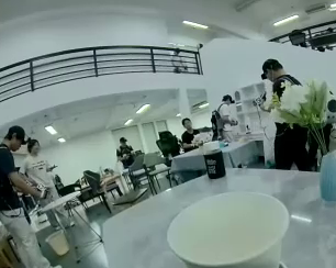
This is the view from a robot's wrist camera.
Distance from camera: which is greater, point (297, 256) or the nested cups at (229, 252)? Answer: point (297, 256)
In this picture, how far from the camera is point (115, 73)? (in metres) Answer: around 4.407 metres
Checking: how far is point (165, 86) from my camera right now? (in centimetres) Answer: around 478.8 centimetres
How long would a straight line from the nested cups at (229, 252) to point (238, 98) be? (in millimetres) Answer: around 4474 millimetres
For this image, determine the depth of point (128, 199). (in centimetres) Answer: around 198.9 centimetres
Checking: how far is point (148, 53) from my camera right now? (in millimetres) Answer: around 4829 millimetres
